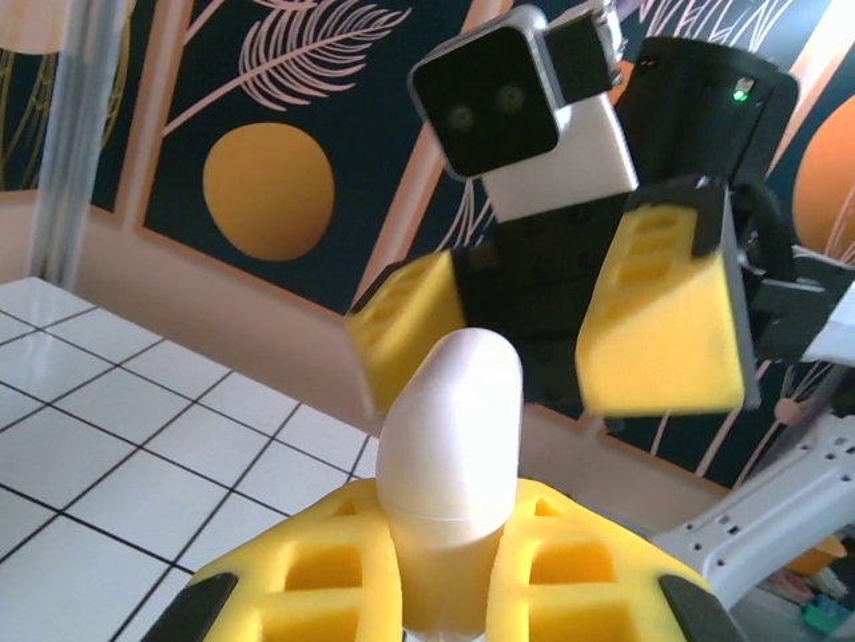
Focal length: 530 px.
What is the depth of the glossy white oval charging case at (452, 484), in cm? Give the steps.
Actual span ≈ 2.1 cm
Edge pixels: (376, 478), (514, 489)
Span in the image = √((514 − 376)² + (489 − 478)²) = 138 px
Distance from the camera = focal length × actual span / span in the image = 530 × 2.1 / 138 = 8.1 cm
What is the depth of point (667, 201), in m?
0.143
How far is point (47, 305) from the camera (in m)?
0.655
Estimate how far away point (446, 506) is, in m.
0.073
